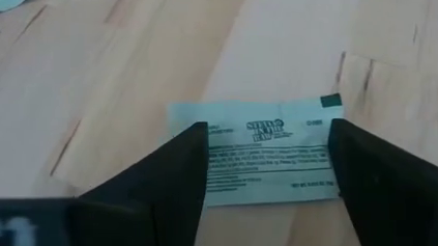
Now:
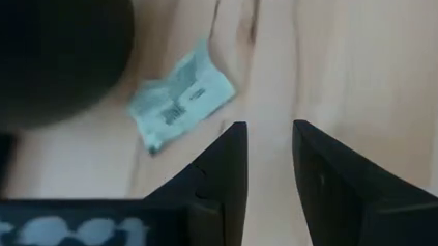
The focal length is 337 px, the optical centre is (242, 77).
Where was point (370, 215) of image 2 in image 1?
on the gripper
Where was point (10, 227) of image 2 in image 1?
on the gripper
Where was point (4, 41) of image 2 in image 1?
out of view
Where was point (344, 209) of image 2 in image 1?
on the gripper
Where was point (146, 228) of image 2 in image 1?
on the gripper
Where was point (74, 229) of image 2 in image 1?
on the gripper
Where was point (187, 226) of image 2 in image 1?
on the gripper
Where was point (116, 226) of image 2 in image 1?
on the gripper
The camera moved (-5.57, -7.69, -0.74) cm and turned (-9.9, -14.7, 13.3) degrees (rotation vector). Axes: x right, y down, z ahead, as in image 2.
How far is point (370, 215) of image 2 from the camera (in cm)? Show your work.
In image 1: it moves with the camera, so can't triangulate
Depth by eye ~ 5.5 cm
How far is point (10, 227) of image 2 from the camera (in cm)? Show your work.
In image 1: it moves with the camera, so can't triangulate
Depth by eye ~ 3.4 cm
